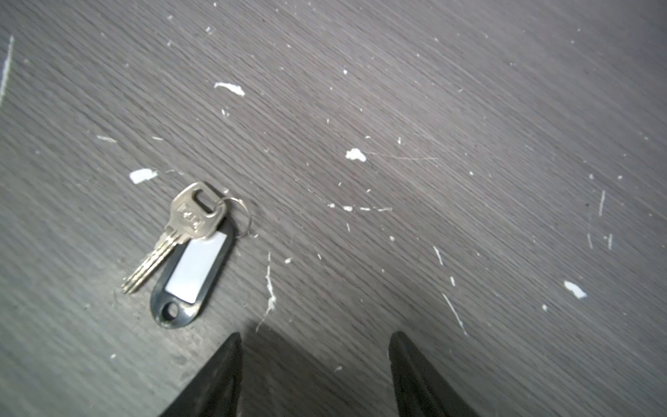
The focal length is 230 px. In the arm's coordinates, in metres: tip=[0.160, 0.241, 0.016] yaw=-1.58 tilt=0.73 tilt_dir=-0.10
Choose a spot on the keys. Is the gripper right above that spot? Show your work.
Keys: pixel (191, 252)
Spot straight below the gripper: (321, 338)
Error right in the image ≈ -0.057 m
Error up in the image ≈ 0.033 m
Image right, in the arm's axes = (cos(yaw), sin(yaw)) = (cos(-1.58), sin(-1.58)) = (-0.009, -1.000)
Image up, in the arm's axes = (-sin(yaw), cos(yaw)) = (1.000, -0.009)
Move = error right × image right + error up × image up = -0.057 × (-0.009, -1.000) + 0.033 × (1.000, -0.009) = (0.034, 0.057) m
Goal = tip + move = (0.160, 0.241) + (0.034, 0.057) = (0.194, 0.298) m
Length of the move = √(0.034² + 0.057²) = 0.066 m
Lined up (within 0.02 m)? 0.066 ≥ 0.02, so no
